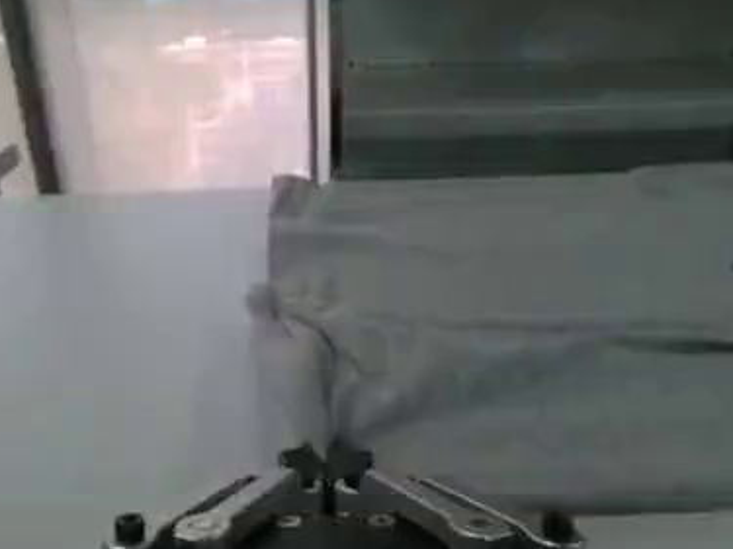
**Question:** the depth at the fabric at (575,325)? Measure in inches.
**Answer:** 12.4 inches

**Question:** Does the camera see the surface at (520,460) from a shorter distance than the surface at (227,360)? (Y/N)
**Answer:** Y

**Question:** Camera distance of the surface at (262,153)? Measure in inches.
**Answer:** 63.5 inches

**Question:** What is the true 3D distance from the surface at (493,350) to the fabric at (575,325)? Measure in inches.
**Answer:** 2.0 inches

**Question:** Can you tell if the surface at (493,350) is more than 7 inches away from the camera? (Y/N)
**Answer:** Y

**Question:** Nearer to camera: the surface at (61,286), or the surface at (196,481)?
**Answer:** the surface at (196,481)

